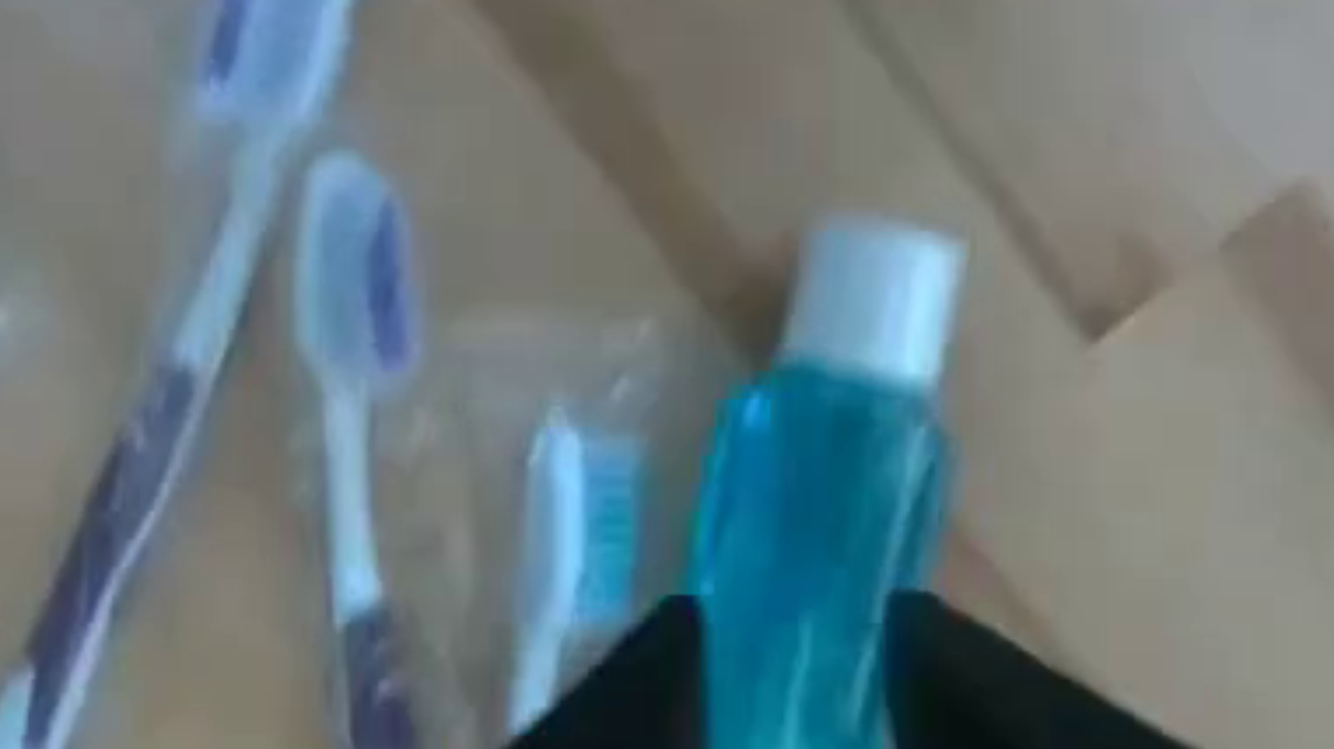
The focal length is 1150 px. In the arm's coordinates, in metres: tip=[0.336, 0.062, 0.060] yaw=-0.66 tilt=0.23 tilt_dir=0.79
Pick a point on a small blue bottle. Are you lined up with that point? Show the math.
Small blue bottle: at (828, 467)
Spot straight below the gripper: (782, 562)
Gap right in the picture: about 0.006 m
Gap up in the picture: about 0.012 m
Picture right, in the arm's axes = (cos(yaw), sin(yaw)) = (cos(-0.66), sin(-0.66)) = (0.790, -0.613)
Picture up, in the arm's axes = (-sin(yaw), cos(yaw)) = (0.613, 0.790)
Move = gap right * picture right + gap up * picture up = 0.006 * (0.790, -0.613) + 0.012 * (0.613, 0.790) = (0.012, 0.006) m
Goal = tip + move = (0.336, 0.062) + (0.012, 0.006) = (0.348, 0.068) m
Length of the move = sqrt(0.012^2 + 0.006^2) = 0.013 m
Lined up (within 0.02 m)? 0.013 < 0.02, so yes
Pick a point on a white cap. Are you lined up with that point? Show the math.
White cap: at (880, 271)
Spot straight below the gripper: (782, 562)
Gap right in the picture: about 0.013 m
Gap up in the picture: about 0.037 m
Picture right, in the arm's axes = (cos(yaw), sin(yaw)) = (cos(-0.66), sin(-0.66)) = (0.790, -0.613)
Picture up, in the arm's axes = (-sin(yaw), cos(yaw)) = (0.613, 0.790)
Move = gap right * picture right + gap up * picture up = 0.013 * (0.790, -0.613) + 0.037 * (0.613, 0.790) = (0.033, 0.021) m
Goal = tip + move = (0.336, 0.062) + (0.033, 0.021) = (0.369, 0.083) m
Length of the move = sqrt(0.033^2 + 0.021^2) = 0.039 m
Lined up (within 0.02 m)? 0.039 >= 0.02, so no
